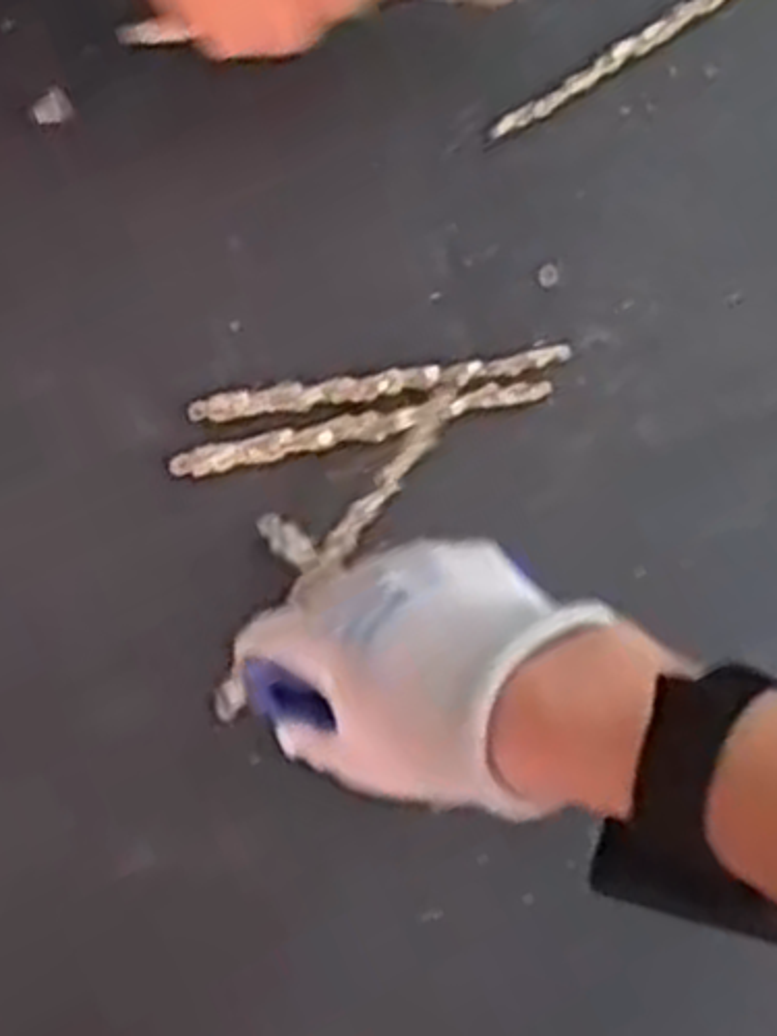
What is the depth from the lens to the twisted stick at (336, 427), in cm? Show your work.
Edge pixels: (167, 468), (553, 387)
Physical size across the view ≈ 16.4 cm
Size in pixels = √((553 - 167)² + (468 - 387)²) = 394 px
Focal length ≈ 1620 px
Distance = focal length · physical size / size in pixels = 1620 · 16.4 / 394 = 67.4 cm
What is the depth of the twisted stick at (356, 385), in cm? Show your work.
Edge pixels: (187, 412), (568, 359)
Physical size across the view ≈ 16.1 cm
Size in pixels = √((568 - 187)² + (412 - 359)²) = 385 px
Distance = focal length · physical size / size in pixels = 1620 · 16.1 / 385 = 67.7 cm
